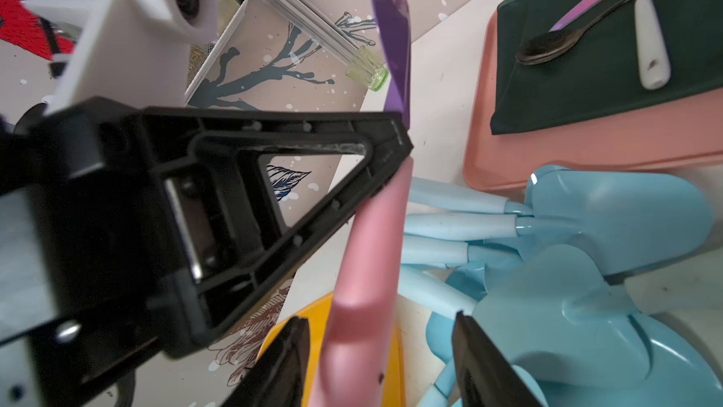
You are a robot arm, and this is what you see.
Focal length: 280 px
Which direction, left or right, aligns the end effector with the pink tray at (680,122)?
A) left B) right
B
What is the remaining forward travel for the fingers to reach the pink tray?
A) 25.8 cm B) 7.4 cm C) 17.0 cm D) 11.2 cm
D
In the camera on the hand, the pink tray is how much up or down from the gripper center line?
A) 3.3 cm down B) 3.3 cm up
B
